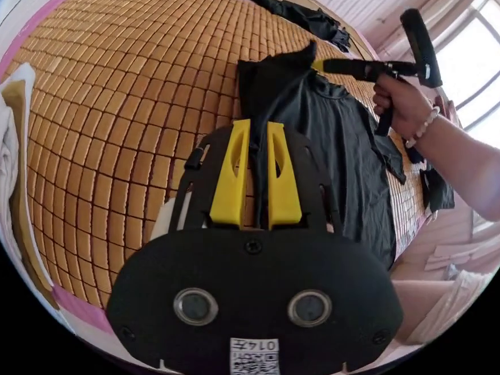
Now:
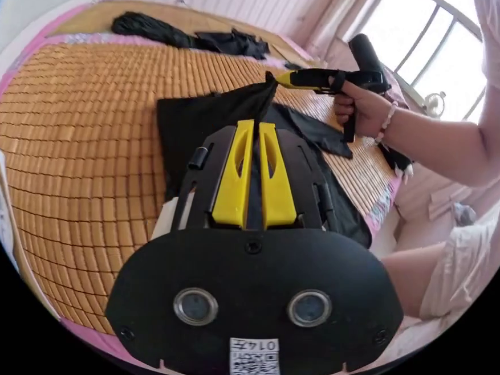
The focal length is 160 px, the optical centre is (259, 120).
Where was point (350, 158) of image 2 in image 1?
[402, 182]
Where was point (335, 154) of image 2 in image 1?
[393, 173]
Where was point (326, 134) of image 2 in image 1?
[391, 151]
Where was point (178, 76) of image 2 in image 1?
[273, 41]
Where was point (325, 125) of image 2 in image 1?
[391, 141]
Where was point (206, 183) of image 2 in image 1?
on the gripper
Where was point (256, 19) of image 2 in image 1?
[337, 6]
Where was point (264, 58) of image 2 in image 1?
[346, 50]
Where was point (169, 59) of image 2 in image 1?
[261, 19]
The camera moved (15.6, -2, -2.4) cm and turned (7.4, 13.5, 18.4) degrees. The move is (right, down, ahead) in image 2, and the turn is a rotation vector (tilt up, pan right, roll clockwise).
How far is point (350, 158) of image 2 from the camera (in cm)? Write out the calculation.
Same point in image 1: (402, 182)
Lens distortion: too large to triangulate
Depth by eye: about 66.3 cm
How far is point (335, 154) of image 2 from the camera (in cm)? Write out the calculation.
Same point in image 1: (393, 173)
Lens distortion: too large to triangulate
Depth by eye: about 63.2 cm
